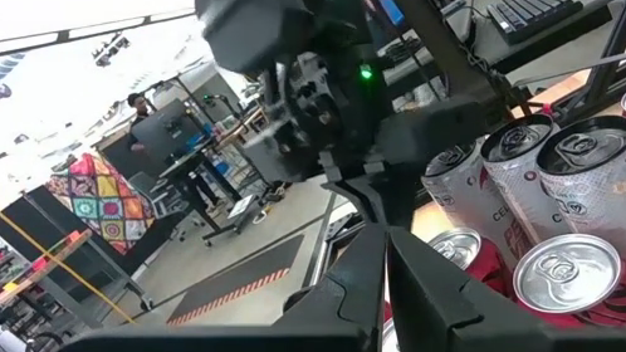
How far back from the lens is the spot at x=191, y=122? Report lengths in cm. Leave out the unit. 435.4
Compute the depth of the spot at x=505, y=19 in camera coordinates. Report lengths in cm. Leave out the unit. 96.1
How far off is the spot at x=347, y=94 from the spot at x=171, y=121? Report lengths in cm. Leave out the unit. 425.1
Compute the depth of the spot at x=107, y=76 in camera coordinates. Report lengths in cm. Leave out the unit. 510.4
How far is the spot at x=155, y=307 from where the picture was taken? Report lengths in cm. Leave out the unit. 406.6
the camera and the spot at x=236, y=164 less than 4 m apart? No
